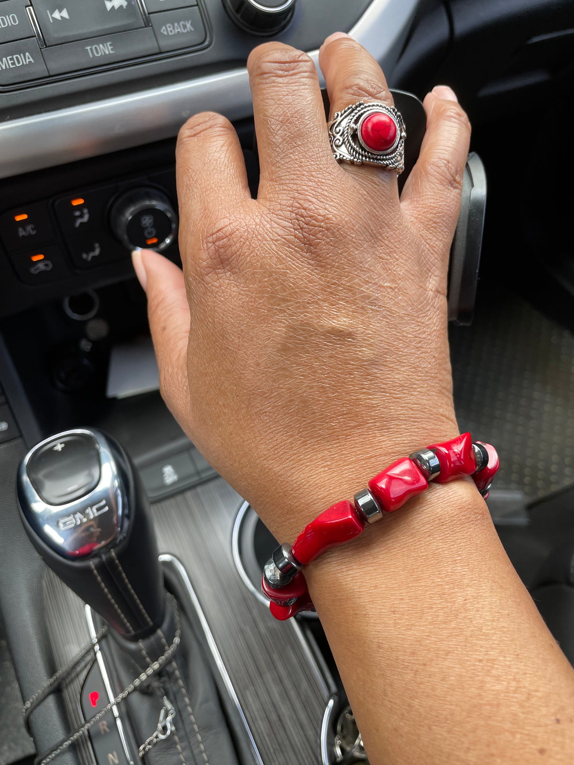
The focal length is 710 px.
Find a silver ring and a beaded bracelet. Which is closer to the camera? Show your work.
Silver ring: pixel (367, 135), depth: about 21.1 cm
Beaded bracelet: pixel (371, 511), depth: about 18.9 cm
Depths: 18.9 < 21.1
Closer: beaded bracelet
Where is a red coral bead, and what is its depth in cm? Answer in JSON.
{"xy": [327, 532], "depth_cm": 19.0}
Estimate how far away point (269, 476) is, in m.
0.210
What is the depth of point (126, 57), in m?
0.261
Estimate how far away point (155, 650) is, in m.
0.280
